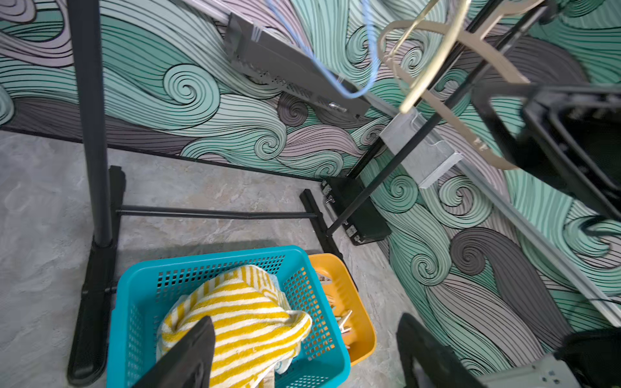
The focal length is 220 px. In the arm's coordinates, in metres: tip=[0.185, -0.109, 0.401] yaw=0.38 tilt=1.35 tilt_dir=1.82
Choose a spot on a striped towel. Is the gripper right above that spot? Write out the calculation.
Striped towel: pixel (262, 332)
Going straight down, the gripper lands: below the image
Error right in the image: about 0.063 m
Error up in the image: about 0.079 m
Image right, in the arm's axes = (cos(yaw), sin(yaw)) = (cos(0.38), sin(0.38)) = (0.929, 0.371)
Image up, in the arm's axes = (-sin(yaw), cos(yaw)) = (-0.371, 0.929)
Move = error right * image right + error up * image up = 0.063 * (0.929, 0.371) + 0.079 * (-0.371, 0.929) = (0.029, 0.097) m
Target = tip + move = (0.185, -0.109) + (0.029, 0.097) = (0.214, -0.012) m
Distance to move = sqrt(0.029^2 + 0.097^2) = 0.101 m
Lined up (within 0.02 m)? 0.101 >= 0.02, so no
